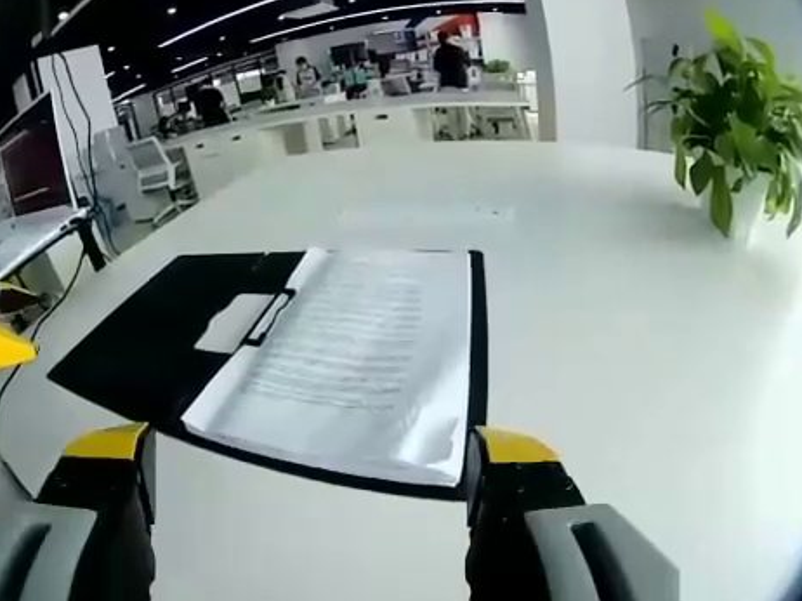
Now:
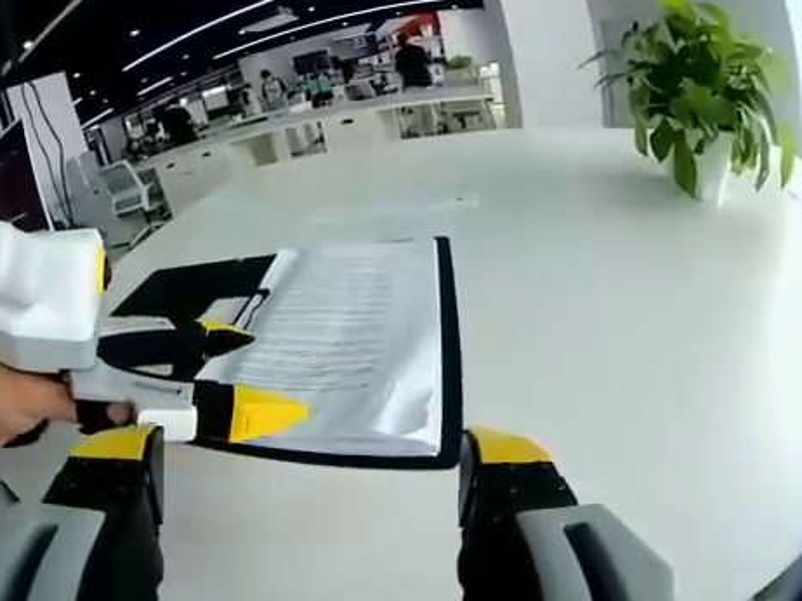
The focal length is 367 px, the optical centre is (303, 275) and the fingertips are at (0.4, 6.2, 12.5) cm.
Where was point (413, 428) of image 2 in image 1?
[436, 459]
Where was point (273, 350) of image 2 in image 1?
[296, 356]
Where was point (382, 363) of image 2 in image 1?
[409, 385]
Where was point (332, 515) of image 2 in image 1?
[345, 536]
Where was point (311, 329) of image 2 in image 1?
[337, 338]
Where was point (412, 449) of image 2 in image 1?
[432, 478]
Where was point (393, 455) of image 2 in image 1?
[413, 482]
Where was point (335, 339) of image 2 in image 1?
[362, 352]
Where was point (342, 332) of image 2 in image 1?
[369, 346]
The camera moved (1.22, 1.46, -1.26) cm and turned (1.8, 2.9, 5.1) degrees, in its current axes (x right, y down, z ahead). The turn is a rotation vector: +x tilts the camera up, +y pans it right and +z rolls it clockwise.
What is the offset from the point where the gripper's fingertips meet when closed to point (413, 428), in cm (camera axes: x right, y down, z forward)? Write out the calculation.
In image 1: (436, 459)
Lens distortion: too large to triangulate
Depth ≈ 21.2 cm
Right of the camera ≈ 7.0 cm
Down from the camera ≈ 9.8 cm
Offset = (right, down, depth) - fingertips = (7.0, 9.8, 21.2) - (0.4, 6.2, 12.5) = (6.6, 3.6, 8.7) cm
Would the fingertips close on that exact spot? no
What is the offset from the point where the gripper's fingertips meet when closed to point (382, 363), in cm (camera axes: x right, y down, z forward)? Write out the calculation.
In image 1: (409, 385)
Lens distortion: small
Corrected for the turn = (409, 385) rotated by (-1.8, -2.9, -5.1) degrees = (400, 387)
Shift in y = 387 - 363 = 24 px
Pixels from centre = 387 - 275 = 112 px
Depth = (focal length * move down - pixels from centre * move ahead) / shift = (367 * 1.46 - 112 * (-1.26)) / 24 = (535.82 - (-141.12)) / 24 = 676.94 / 24 = 28.2 cm
Right of the camera ≈ 6.3 cm
Down from the camera ≈ 7.1 cm
Offset = (right, down, depth) - fingertips = (6.3, 7.1, 28.2) - (0.4, 6.2, 12.5) = (5.9, 0.9, 15.7) cm
Would the fingertips close on that exact spot? no
